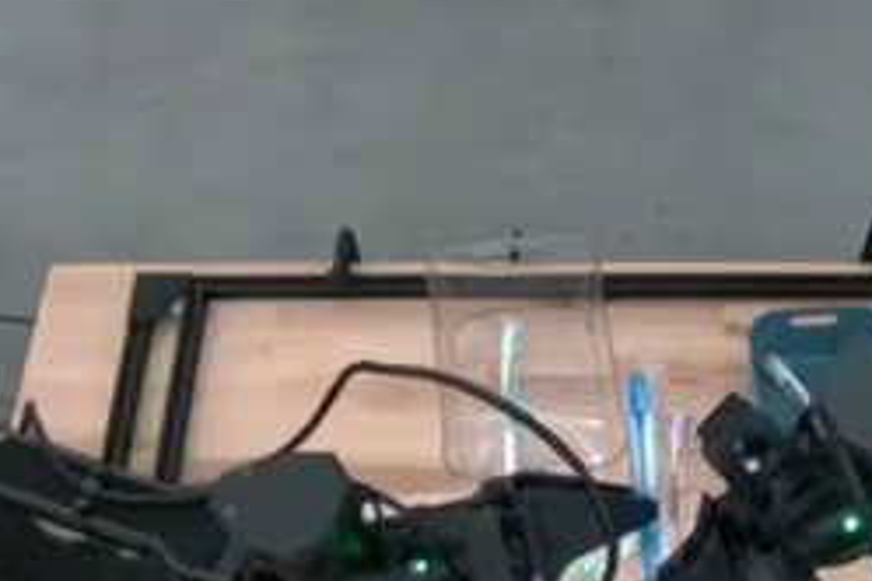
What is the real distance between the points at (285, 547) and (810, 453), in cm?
29.0
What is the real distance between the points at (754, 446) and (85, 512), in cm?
38.2
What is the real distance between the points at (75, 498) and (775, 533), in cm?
40.0
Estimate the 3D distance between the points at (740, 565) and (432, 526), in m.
0.17
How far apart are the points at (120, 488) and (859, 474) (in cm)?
42.2
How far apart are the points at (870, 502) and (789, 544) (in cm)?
4.9
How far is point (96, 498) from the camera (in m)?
0.65
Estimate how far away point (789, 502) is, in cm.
59.9
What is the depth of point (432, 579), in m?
0.62
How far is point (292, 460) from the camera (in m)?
0.58
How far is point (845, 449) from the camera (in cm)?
61.8
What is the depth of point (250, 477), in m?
0.58
